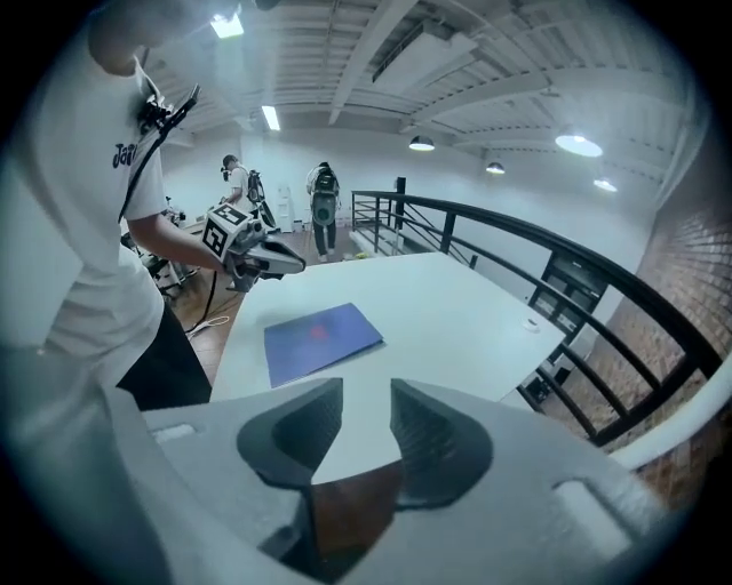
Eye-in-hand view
Please report the distance between the lens and pixel (380, 166).
[A] 28.4ft
[B] 13.0ft
Answer:
[B]
Work out whether pixel (416, 137) or pixel (375, 391) is the more distant one.
[A] pixel (416, 137)
[B] pixel (375, 391)
Answer:
[A]
Give the depth of pixel (386, 394) relative to the camera.
[A] 1.3ft
[B] 0.8ft
Answer:
[B]
What's the depth to pixel (270, 157)?
[A] 10.3ft
[B] 14.8ft
Answer:
[A]
Which of pixel (357, 309) and pixel (349, 235) is at the greater distance from the camera?
[A] pixel (349, 235)
[B] pixel (357, 309)
Answer:
[A]
Work out how far pixel (357, 309) is from pixel (349, 235).
[A] 11.4ft
[B] 8.2ft
Answer:
[A]
